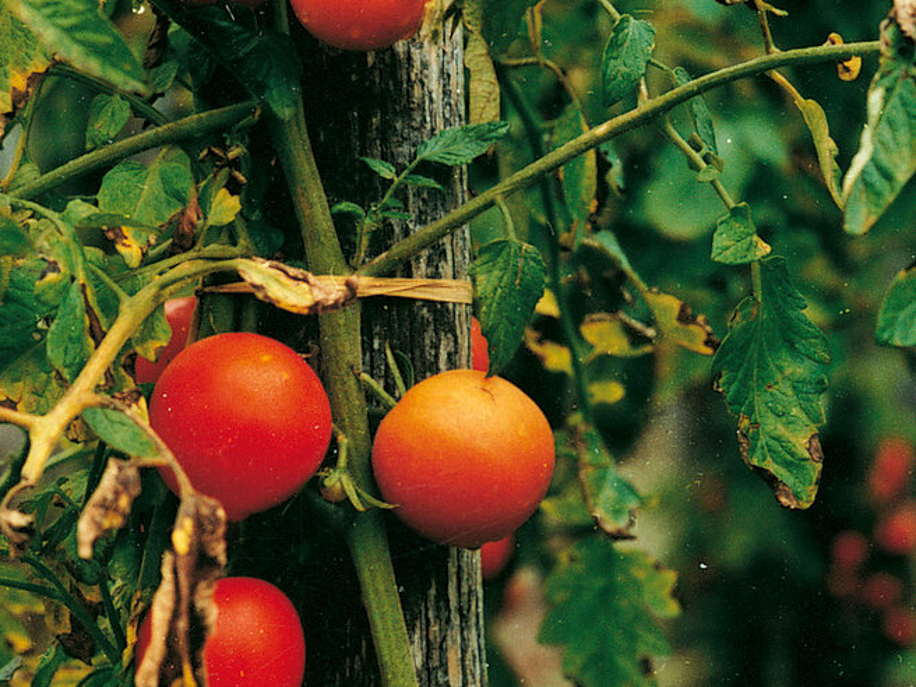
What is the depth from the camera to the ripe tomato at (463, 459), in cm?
66.7
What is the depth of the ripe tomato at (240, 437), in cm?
63.4
